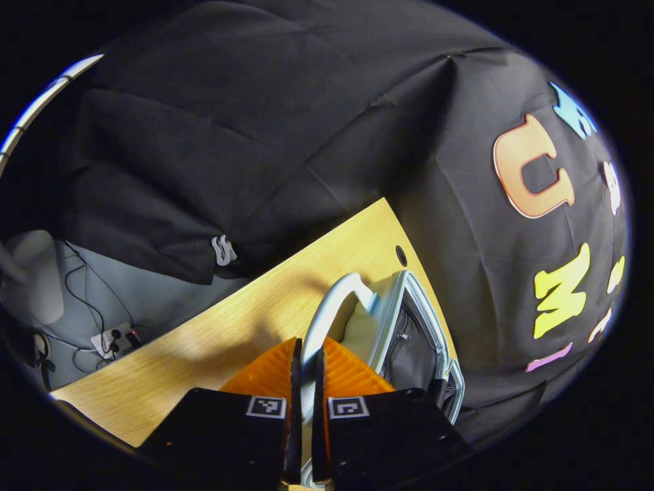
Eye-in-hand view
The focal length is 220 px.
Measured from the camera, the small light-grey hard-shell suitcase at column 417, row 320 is 26 centimetres away.
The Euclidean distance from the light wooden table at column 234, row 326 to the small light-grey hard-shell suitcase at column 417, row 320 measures 24 centimetres.
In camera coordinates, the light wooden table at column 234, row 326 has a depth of 12 centimetres.
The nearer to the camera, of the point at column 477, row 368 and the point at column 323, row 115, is the point at column 323, row 115.
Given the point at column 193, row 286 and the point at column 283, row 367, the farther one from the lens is the point at column 193, row 286.
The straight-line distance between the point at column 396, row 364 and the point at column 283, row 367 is 16 centimetres.
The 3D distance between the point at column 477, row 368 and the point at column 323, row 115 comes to 117 centimetres.
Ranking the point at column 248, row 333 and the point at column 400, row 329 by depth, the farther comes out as the point at column 400, row 329.
